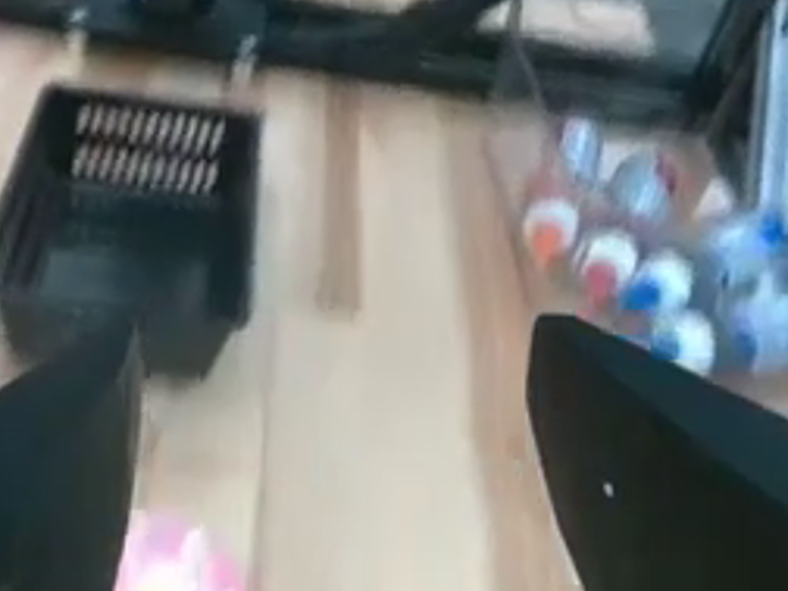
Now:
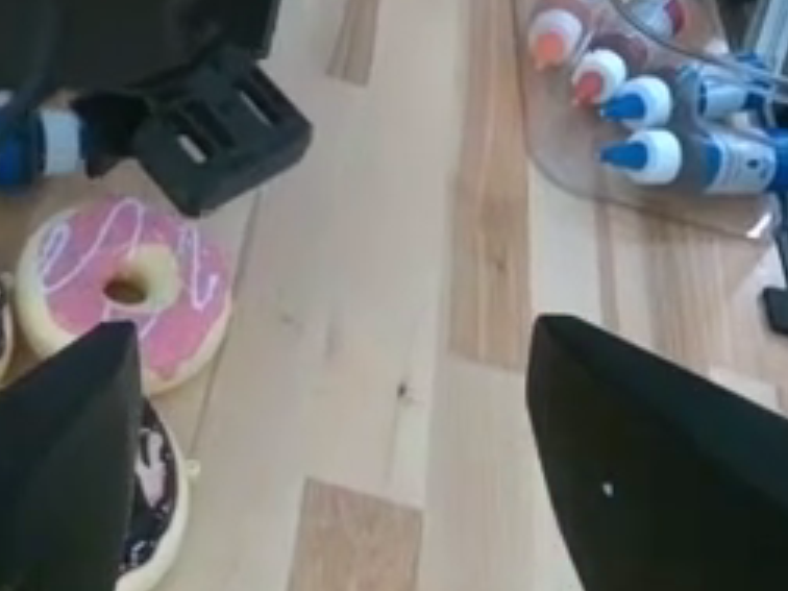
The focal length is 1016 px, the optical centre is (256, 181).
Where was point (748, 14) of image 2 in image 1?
[743, 156]
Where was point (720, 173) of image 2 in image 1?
[759, 348]
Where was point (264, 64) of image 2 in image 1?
[251, 318]
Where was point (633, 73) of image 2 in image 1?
[642, 257]
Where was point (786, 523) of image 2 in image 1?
on the gripper
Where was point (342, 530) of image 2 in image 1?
out of view
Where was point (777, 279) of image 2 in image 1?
out of view
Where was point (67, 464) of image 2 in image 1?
on the gripper
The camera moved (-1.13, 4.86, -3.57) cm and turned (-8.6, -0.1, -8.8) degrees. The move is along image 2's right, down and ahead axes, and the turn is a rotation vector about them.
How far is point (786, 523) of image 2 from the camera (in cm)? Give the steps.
Same point in image 1: it moves with the camera, so can't triangulate
Depth: about 6.4 cm
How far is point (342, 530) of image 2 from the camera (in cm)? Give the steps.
Same point in image 1: out of view, so can't triangulate
Depth: about 36.6 cm
